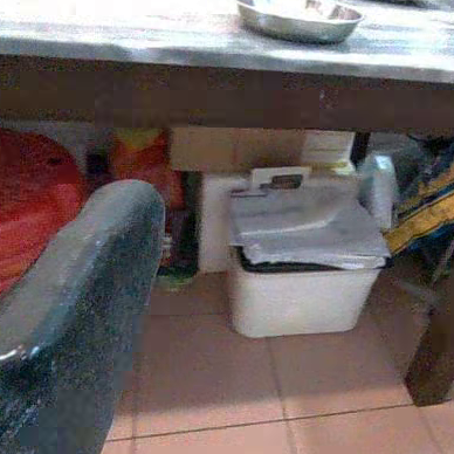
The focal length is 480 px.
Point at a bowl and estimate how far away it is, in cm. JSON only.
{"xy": [314, 28], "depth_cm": 49.8}
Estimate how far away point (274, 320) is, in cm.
102.9
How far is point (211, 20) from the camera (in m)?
0.56
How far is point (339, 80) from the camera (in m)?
0.53
